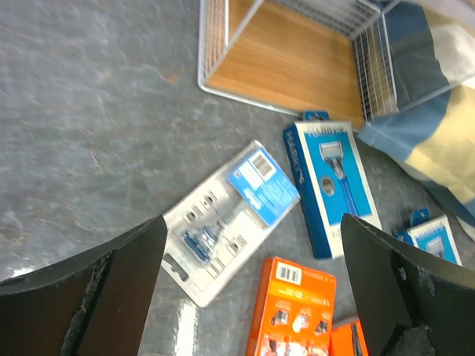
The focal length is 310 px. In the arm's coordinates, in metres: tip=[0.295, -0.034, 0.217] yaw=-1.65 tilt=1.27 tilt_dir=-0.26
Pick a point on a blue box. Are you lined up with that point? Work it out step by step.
Blue box: at (330, 182)
Where the gripper would land if lowered vertically: (157, 258)
Error right in the picture ≈ 0.218 m
Error up in the picture ≈ 0.111 m
Picture right, in the arm's axes = (cos(yaw), sin(yaw)) = (cos(-1.65), sin(-1.65)) = (-0.079, -0.997)
Picture up, in the arm's axes = (-sin(yaw), cos(yaw)) = (0.997, -0.079)
Move = error right · picture right + error up · picture up = 0.218 · (-0.079, -0.997) + 0.111 · (0.997, -0.079) = (0.093, -0.226) m
Target = tip + move = (0.295, -0.034) + (0.093, -0.226) = (0.388, -0.260) m
Distance to move = √(0.093² + (-0.226)²) = 0.244 m
Lined up (within 0.02 m)? 0.244 ≥ 0.02, so no
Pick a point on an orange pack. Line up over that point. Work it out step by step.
Orange pack: at (292, 315)
Where the gripper would land if lowered vertically: (157, 258)
Error right in the picture ≈ 0.154 m
Error up in the picture ≈ -0.060 m
Picture right, in the arm's axes = (cos(yaw), sin(yaw)) = (cos(-1.65), sin(-1.65)) = (-0.079, -0.997)
Picture up, in the arm's axes = (-sin(yaw), cos(yaw)) = (0.997, -0.079)
Move = error right · picture right + error up · picture up = 0.154 · (-0.079, -0.997) + (-0.060) · (0.997, -0.079) = (-0.072, -0.149) m
Target = tip + move = (0.295, -0.034) + (-0.072, -0.149) = (0.223, -0.183) m
Distance to move = √((-0.072)² + (-0.149)²) = 0.165 m
Already lined up (within 0.02 m)? 0.165 ≥ 0.02, so no
